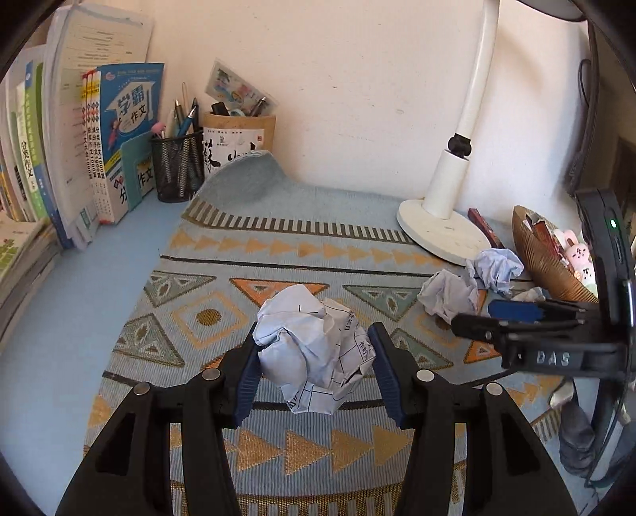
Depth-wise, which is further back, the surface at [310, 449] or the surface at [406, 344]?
The surface at [406, 344].

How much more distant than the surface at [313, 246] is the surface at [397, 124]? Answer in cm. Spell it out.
Six centimetres.

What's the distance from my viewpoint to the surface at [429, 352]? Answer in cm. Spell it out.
Seventeen centimetres.

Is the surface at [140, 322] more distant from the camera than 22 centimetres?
No.

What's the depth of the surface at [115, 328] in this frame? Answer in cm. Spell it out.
Fourteen centimetres.

